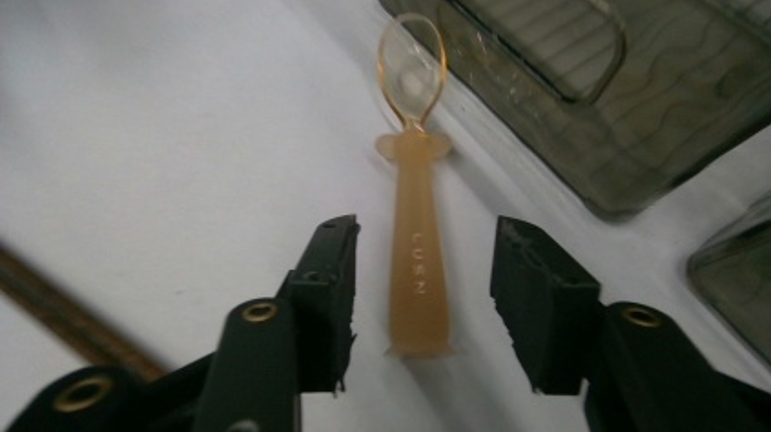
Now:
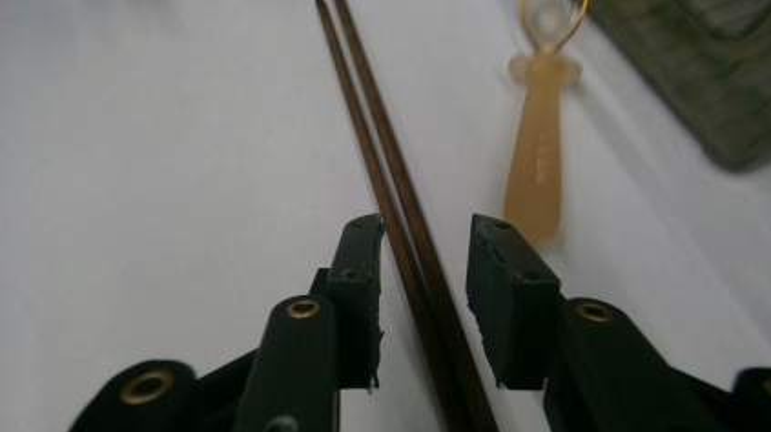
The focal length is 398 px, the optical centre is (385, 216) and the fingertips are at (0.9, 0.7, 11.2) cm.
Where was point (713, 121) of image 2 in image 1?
[585, 169]
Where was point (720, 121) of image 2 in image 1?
[592, 168]
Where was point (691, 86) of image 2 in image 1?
[557, 140]
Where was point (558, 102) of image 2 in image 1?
[431, 177]
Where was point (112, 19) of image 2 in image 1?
out of view
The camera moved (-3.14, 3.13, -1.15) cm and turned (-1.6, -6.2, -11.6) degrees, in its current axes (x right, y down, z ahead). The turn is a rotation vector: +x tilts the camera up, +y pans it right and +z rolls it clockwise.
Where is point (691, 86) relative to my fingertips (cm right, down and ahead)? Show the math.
In image 1: (557, 140)
Lens distortion: small
With the camera's turn undone = (557, 140) rotated by (1.6, 6.2, 11.6) degrees = (626, 167)
Parallax in y = 167 − 86 = 81 px
Pixels from centre = 167 − 216 = -49 px
Depth = (focal length × move down − pixels from centre × move ahead) / parallax = (398 × 3.13 − (-49) × (-1.15)) / 81 = (1245.74 − 56.35) / 81 = 1189.39 / 81 = 14.7 cm
Right of the camera = (x − centre x) × depth / focal length = (691 − 385) × 14.7 / 398 = 11.3 cm
Down from the camera = (y − centre y) × depth / focal length = (86 − 216) × 14.7 / 398 = -4.8 cm
Offset = (right, down, depth) − fingertips = (11.3, -4.8, 14.7) − (0.9, 0.7, 11.2) = (10.4, -5.5, 3.5) cm
Between the fingers? no
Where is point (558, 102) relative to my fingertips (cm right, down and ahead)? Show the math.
In image 1: (431, 177)
Lens distortion: small
With the camera's turn undone = (431, 177) rotated by (1.6, 6.2, 11.6) degrees = (484, 180)
Parallax in y = 180 − 102 = 78 px
Pixels from centre = 180 − 216 = -36 px
Depth = (focal length × move down − pixels from centre × move ahead) / parallax = (398 × 3.13 − (-36) × (-1.15)) / 78 = (1245.74 − 41.4) / 78 = 1204.34 / 78 = 15.4 cm
Right of the camera = (x − centre x) × depth / focal length = (558 − 385) × 15.4 / 398 = 6.7 cm
Down from the camera = (y − centre y) × depth / focal length = (102 − 216) × 15.4 / 398 = -4.4 cm
Offset = (right, down, depth) − fingertips = (6.7, -4.4, 15.4) − (0.9, 0.7, 11.2) = (5.8, -5.1, 4.2) cm
Between the fingers? no
